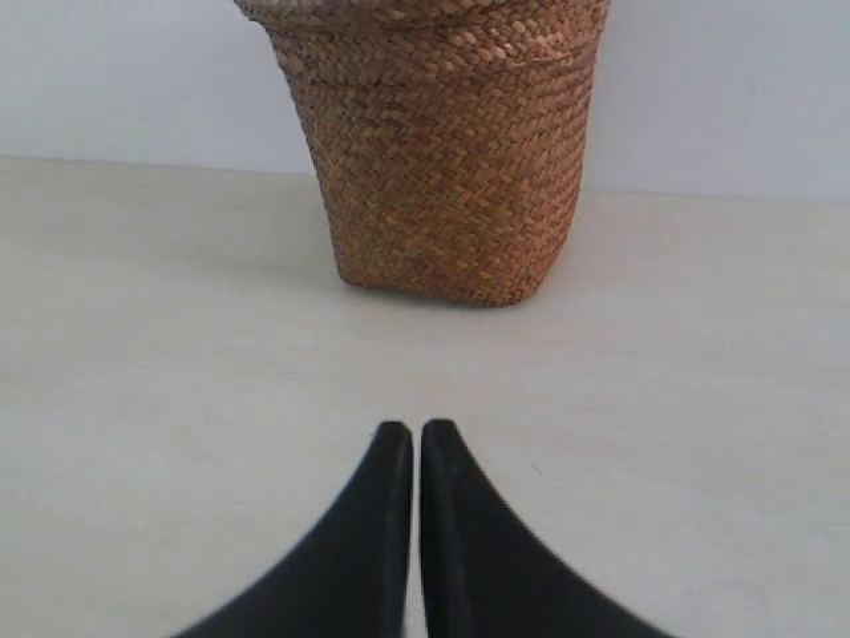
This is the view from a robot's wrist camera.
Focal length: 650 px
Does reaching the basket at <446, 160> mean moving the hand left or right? right
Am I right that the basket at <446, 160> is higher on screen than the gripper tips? yes
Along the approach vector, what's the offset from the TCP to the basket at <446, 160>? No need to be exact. roughly 31 centimetres
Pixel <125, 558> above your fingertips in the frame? no
